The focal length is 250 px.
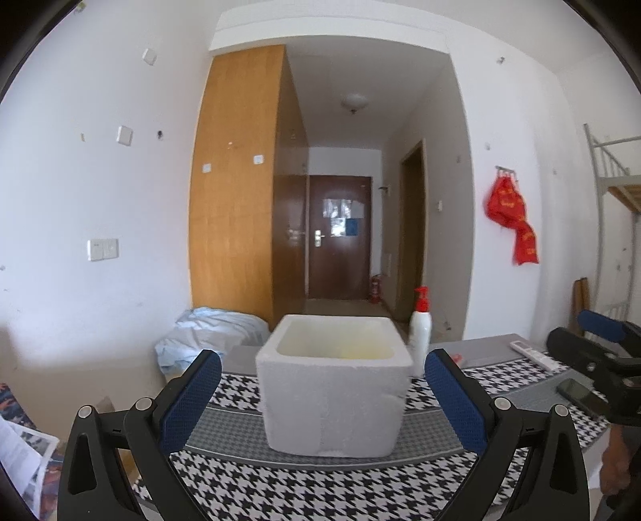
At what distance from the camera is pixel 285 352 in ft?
1.077

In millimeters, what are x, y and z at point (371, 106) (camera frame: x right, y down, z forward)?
(559, -1944, 2253)

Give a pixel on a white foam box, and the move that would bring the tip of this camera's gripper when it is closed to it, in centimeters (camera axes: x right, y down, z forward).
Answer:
[335,385], offset (1.4, 8.3, 12.4)

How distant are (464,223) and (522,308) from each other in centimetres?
80.3

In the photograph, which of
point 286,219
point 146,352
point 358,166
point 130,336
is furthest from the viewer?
point 358,166

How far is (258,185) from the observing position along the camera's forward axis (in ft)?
4.595

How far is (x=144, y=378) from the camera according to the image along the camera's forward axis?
0.957m

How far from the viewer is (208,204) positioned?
4.660ft

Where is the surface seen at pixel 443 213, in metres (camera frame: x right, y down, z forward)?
(0.958, -0.523, 1.741)

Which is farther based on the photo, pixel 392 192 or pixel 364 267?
pixel 364 267

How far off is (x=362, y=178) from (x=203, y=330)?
11.214ft

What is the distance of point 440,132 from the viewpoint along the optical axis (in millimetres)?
1603

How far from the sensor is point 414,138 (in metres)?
2.206

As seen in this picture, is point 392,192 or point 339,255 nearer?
point 392,192

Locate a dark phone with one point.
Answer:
(577, 393)

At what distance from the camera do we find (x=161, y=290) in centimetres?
117.4

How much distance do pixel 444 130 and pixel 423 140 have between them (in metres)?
0.459

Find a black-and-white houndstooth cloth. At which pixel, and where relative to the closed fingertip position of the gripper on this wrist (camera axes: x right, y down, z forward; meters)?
(321, 485), offset (-0.002, 0.225, 0.099)

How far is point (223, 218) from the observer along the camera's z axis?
1437 millimetres

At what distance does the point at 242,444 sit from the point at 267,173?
1.427m
